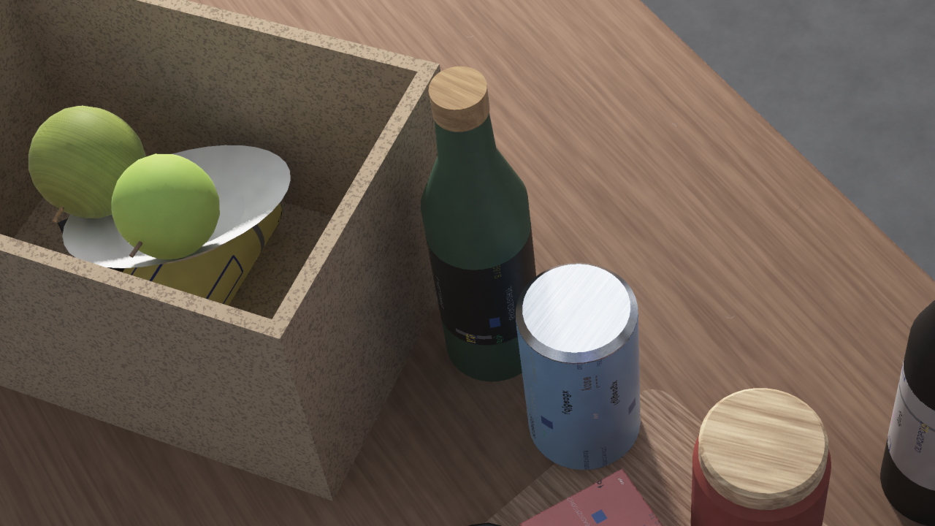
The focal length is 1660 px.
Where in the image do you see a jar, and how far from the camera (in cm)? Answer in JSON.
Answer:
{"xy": [760, 462], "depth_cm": 80.9}

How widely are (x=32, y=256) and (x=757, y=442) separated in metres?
0.392

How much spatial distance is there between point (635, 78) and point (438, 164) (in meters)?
0.303

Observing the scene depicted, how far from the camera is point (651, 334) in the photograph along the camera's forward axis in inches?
40.25

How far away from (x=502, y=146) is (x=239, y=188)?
0.654 ft

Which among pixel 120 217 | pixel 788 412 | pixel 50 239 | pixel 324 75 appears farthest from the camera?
pixel 50 239

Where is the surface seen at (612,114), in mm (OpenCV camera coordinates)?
(99, -102, 1133)

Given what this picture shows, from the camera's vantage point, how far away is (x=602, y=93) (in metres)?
1.145

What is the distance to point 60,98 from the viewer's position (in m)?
1.119

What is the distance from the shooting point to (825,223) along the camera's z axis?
41.74 inches

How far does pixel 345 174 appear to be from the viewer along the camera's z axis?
1053 millimetres

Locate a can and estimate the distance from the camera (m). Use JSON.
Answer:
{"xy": [580, 364], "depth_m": 0.875}

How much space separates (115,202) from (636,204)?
350 millimetres

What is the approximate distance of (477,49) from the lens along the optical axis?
3.876ft

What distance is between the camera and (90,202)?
97.1 cm

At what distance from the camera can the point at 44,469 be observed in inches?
39.57

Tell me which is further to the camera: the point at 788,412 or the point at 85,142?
the point at 85,142

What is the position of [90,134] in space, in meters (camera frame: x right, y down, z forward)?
(-0.219, -0.075, 0.963)

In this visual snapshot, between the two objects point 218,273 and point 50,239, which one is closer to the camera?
point 218,273
